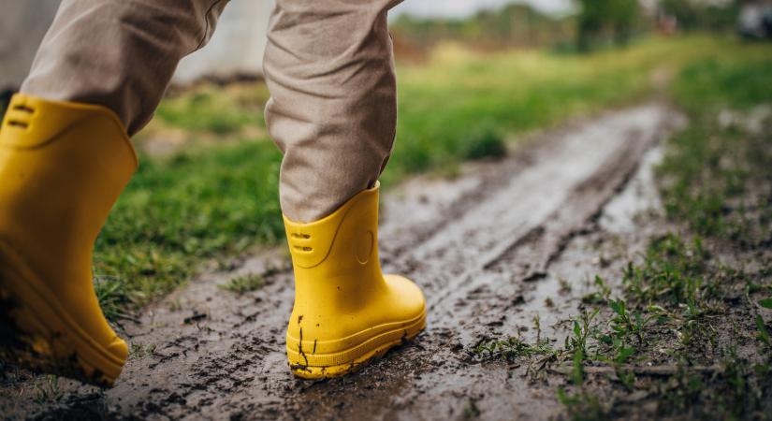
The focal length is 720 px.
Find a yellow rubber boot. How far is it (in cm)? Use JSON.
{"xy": [346, 293], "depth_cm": 83.0}
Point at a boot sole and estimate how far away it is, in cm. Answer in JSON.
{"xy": [354, 353], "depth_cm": 82.4}
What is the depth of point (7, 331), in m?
0.671
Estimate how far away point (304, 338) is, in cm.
81.0
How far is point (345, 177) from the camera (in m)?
0.778
